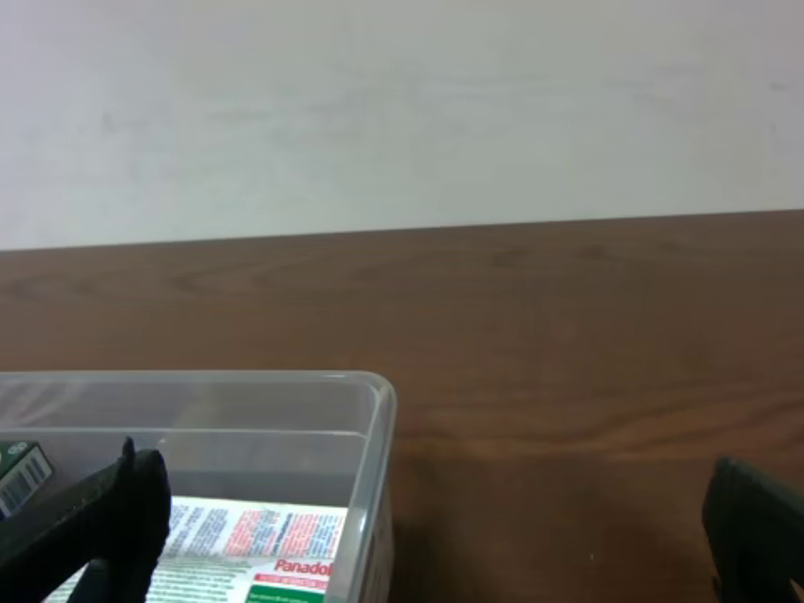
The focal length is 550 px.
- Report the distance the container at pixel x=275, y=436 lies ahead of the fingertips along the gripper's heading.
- 5.6 in.
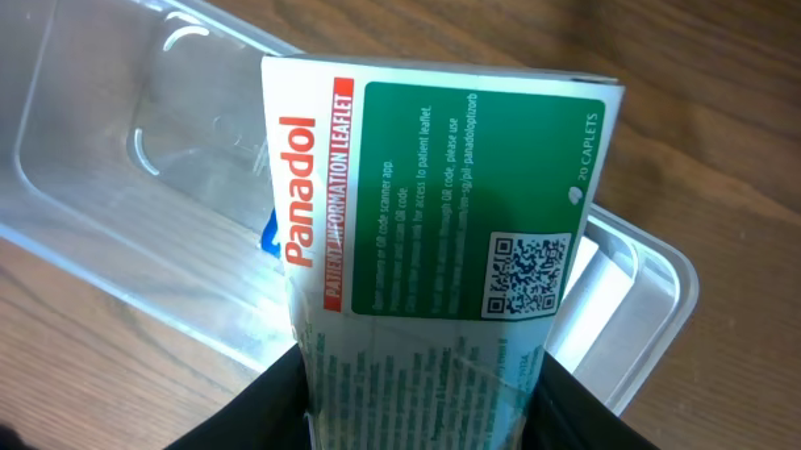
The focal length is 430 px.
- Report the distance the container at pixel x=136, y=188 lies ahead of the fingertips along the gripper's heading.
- 7.7 in.
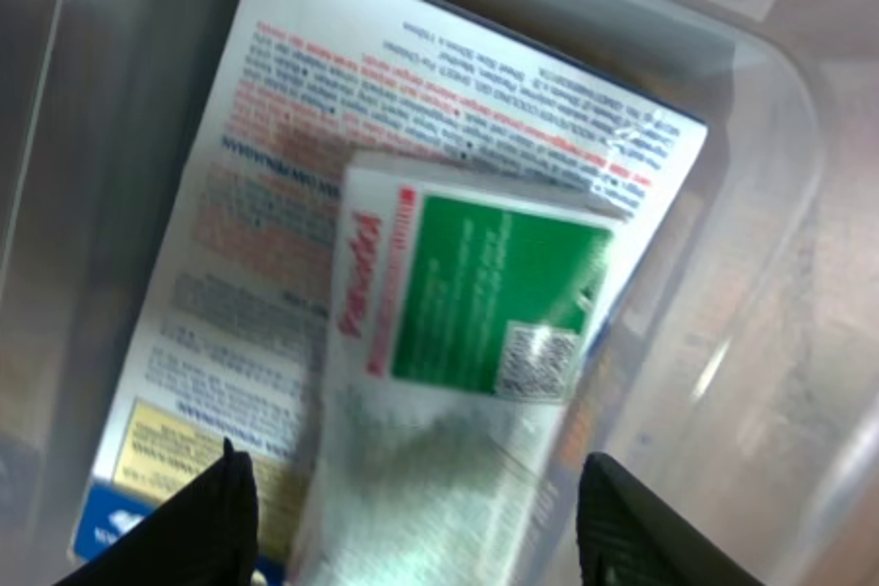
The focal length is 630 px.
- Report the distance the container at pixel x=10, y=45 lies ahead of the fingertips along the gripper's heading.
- 4.5 in.
